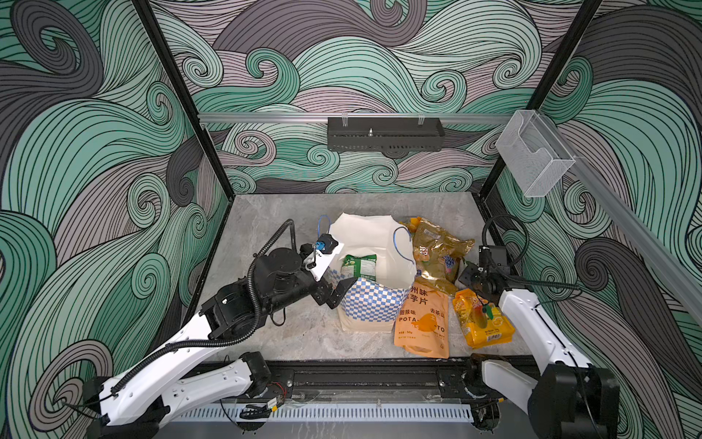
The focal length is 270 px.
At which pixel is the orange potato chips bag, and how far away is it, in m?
(424, 307), 0.869 m
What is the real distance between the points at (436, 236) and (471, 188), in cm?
45.2
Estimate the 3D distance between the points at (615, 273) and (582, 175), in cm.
26.6
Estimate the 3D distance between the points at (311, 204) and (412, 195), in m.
0.48
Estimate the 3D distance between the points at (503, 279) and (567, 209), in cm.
43.2
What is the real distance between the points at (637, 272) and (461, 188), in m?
0.72
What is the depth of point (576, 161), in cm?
75.7
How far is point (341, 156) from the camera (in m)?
1.14
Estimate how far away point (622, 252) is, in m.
0.66
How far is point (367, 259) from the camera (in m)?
0.99
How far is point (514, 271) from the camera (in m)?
1.05
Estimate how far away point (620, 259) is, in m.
0.67
